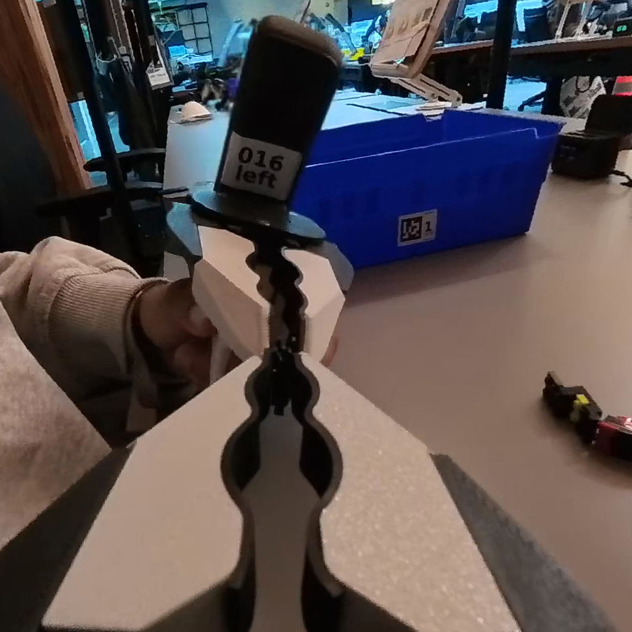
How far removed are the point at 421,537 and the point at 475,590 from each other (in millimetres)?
11

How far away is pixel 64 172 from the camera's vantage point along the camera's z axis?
1.72 m

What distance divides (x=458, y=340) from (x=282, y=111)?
7.80 inches

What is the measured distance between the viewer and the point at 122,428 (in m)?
0.31

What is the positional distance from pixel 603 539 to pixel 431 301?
252mm

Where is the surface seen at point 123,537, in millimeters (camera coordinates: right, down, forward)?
(-30, 34, 70)

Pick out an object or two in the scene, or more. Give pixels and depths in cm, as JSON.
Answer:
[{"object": "table", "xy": [589, 320], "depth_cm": 38.2}]

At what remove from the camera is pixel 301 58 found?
251mm

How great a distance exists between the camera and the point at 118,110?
1.79 metres

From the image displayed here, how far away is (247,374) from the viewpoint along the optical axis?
0.12 metres

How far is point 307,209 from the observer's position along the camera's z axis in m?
0.46

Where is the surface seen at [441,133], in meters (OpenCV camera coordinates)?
(0.156, -0.223, 0.693)

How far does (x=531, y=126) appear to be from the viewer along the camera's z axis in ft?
1.79

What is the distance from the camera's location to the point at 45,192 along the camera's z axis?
1.19 metres
